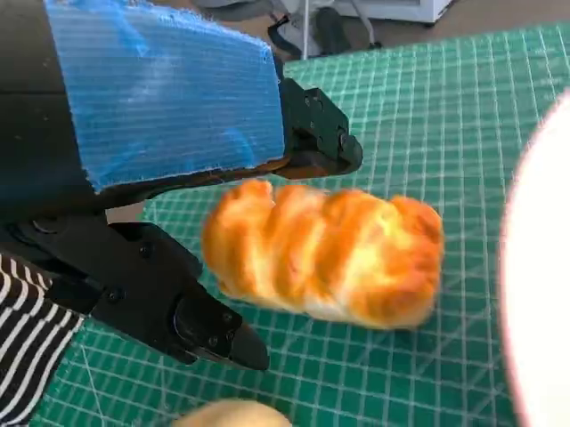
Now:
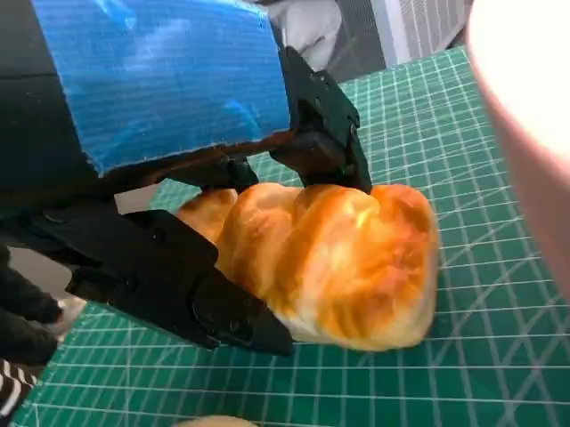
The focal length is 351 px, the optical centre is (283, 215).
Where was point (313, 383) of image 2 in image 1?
[317, 372]
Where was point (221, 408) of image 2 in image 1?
[241, 378]
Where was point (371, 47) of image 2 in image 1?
out of view
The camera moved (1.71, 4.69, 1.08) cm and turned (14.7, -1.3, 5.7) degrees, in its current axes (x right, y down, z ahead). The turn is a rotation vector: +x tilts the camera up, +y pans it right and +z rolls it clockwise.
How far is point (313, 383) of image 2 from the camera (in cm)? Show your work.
In image 1: (317, 372)
Lens distortion: small
Without the rotation = (317, 372) rotated by (-14.7, 1.3, -5.7) degrees = (355, 492)
Disparity in y = 492 - 383 = 109 px
Pixels from centre = 492 - 215 = 277 px
Depth = (focal length × move down - pixels from centre × move ahead) / disparity = (351 × 4.69 - 277 × 1.08) / 109 = (1646.19 - 299.16) / 109 = 1347.03 / 109 = 12.4 cm
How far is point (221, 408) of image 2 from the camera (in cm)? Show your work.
In image 1: (241, 378)
Lens distortion: small
Without the rotation = (241, 378) rotated by (-14.7, 1.3, -5.7) degrees = (267, 509)
Disparity in y = 509 - 408 = 101 px
Pixels from centre = 509 - 215 = 294 px
Depth = (focal length × move down - pixels from centre × move ahead) / disparity = (351 × 4.69 - 294 × 1.08) / 101 = (1646.19 - 317.52) / 101 = 1328.67 / 101 = 13.2 cm
